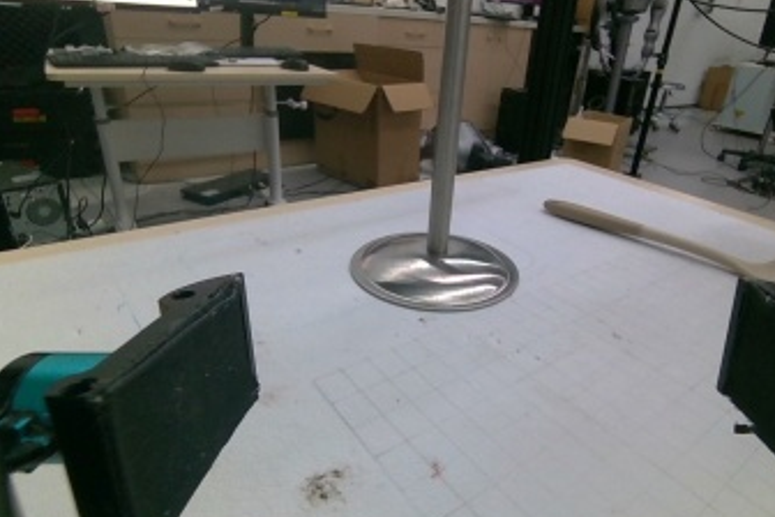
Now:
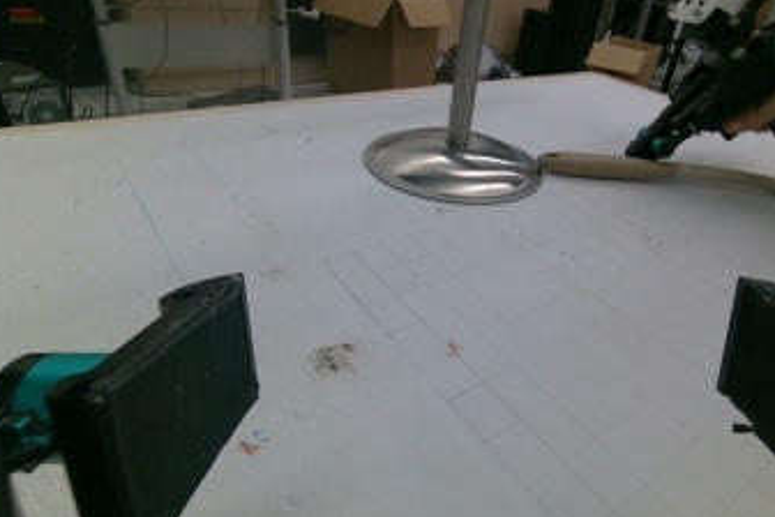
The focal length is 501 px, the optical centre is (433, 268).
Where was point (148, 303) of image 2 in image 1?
hidden
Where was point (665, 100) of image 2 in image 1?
[635, 187]
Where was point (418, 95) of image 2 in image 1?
[401, 195]
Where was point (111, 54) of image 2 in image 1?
[109, 150]
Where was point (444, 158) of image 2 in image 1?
[425, 263]
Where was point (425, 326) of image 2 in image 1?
[409, 446]
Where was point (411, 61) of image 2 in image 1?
[396, 142]
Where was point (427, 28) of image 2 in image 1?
[410, 112]
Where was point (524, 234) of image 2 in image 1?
[502, 340]
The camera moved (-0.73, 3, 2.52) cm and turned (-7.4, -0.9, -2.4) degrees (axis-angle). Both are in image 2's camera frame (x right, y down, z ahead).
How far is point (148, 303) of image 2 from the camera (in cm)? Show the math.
Same point in image 1: hidden, so can't triangulate
Depth by eye ≈ 23.7 cm
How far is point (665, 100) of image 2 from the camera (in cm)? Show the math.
Same point in image 1: (635, 187)
Lens distortion: small
Corrected for the turn = (635, 187) rotated by (7.4, 0.9, 2.4) degrees = (655, 127)
Disparity in y = 127 − 100 = 27 px
Pixels from centre = 127 − 268 = -141 px
Depth = (focal length × move down − pixels from centre × move ahead) ÷ disparity = (501 × 3 − (-141) × 2.52) ÷ 27 = (1503 − (-355.32)) ÷ 27 = 1858.32 ÷ 27 = 68.8 cm
